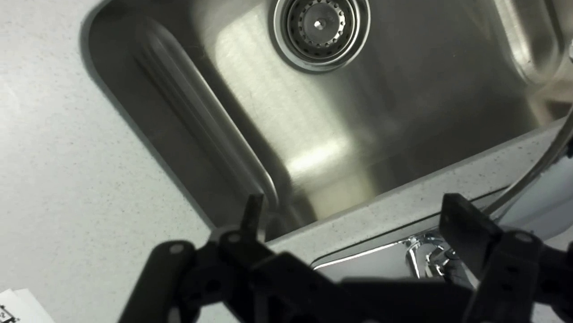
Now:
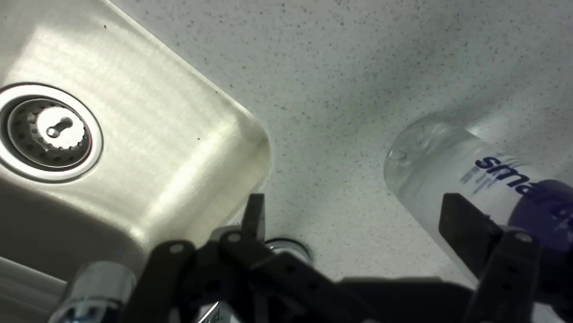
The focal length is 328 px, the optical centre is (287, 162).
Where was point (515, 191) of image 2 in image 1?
out of view
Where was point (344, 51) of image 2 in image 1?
out of view
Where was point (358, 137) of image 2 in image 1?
out of view
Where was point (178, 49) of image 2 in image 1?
out of view
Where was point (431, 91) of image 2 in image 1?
out of view
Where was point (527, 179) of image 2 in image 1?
out of view
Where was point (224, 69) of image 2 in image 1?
out of view
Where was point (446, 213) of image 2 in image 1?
on the gripper
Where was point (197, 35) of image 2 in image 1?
out of view
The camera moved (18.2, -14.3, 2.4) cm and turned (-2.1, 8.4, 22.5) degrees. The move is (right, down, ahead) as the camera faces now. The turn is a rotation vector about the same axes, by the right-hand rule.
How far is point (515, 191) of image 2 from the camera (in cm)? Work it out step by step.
In image 1: out of view, so can't triangulate
Depth ~ 17.2 cm
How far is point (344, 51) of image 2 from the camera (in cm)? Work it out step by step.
In image 1: out of view, so can't triangulate
Depth ~ 22.4 cm
